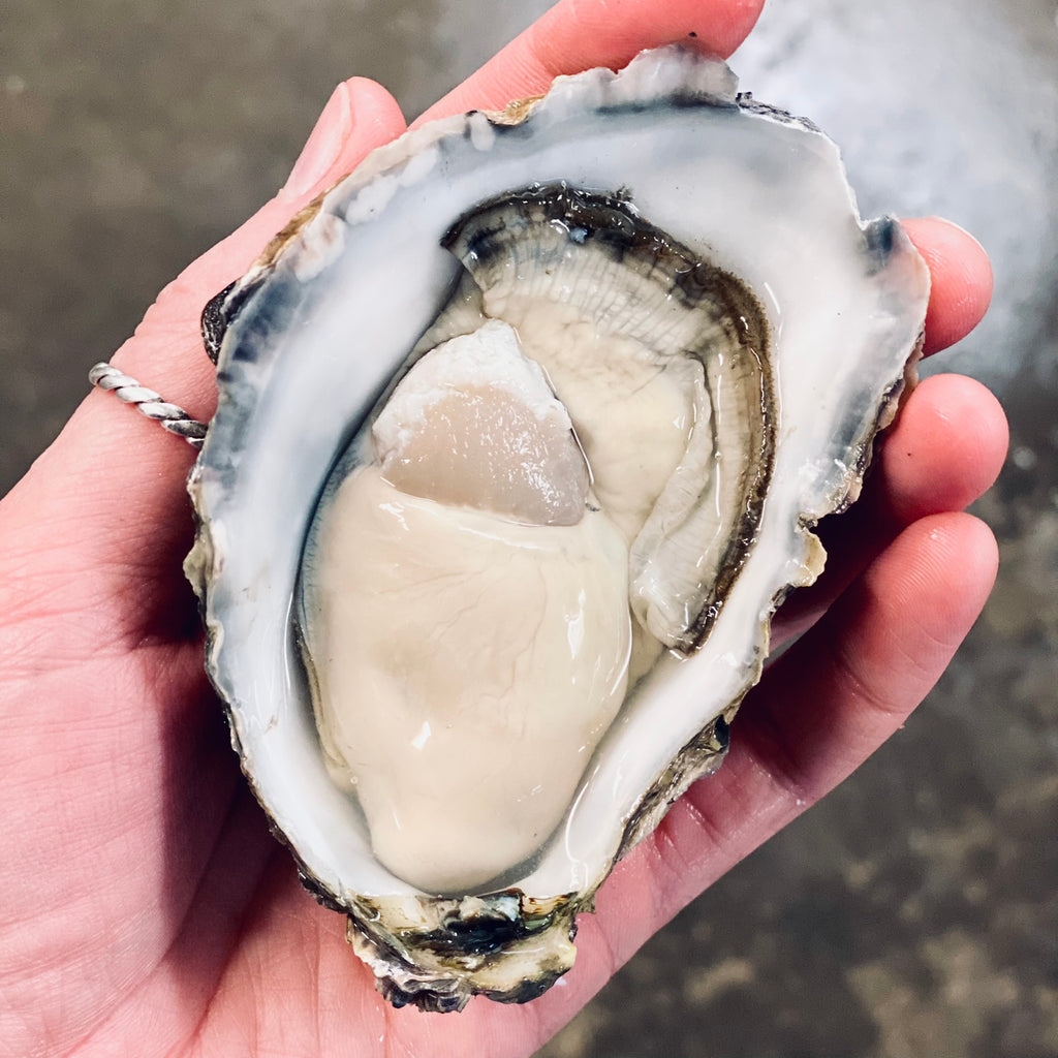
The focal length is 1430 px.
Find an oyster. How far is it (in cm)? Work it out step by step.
Location: (527, 493)
Opposite edges: (349, 937), (712, 63)
Apparent size = √((712 - 349)² + (937 - 63)²) = 946 px
True size ≈ 11.0 cm
Distance from the camera = focal length · true size / apparent size = 1430 · 11.0 / 946 = 16.6 cm
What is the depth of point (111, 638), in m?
0.169
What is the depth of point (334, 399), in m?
0.164
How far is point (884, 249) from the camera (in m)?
0.164
